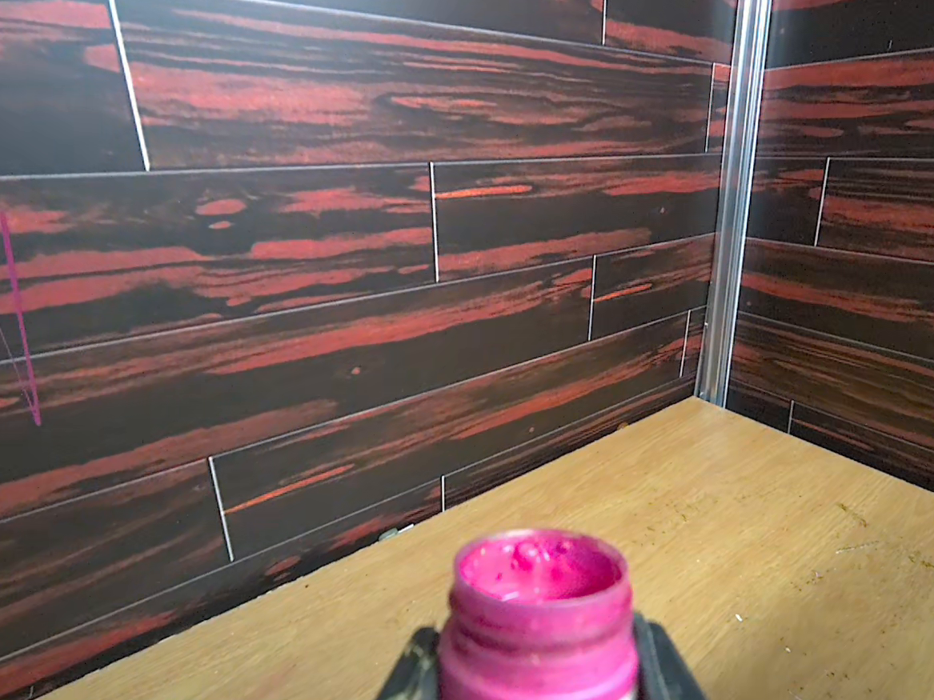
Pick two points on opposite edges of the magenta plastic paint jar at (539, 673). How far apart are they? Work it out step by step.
Physical size ≈ 2.8 cm
Edges: (441, 672), (637, 675)
Size in pixels = √((637 − 441)² + (675 − 672)²) = 196 px
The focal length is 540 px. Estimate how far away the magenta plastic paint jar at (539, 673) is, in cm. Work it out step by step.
Distance = focal length × physical size / size in pixels = 540 × 2.8 / 196 = 7.7 cm
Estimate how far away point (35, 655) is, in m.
0.415
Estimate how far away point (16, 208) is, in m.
0.340
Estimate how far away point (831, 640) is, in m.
0.464
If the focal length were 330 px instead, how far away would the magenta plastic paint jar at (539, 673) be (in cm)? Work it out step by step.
Distance = focal length × physical size / size in pixels = 330 × 2.8 / 196 = 4.7 cm
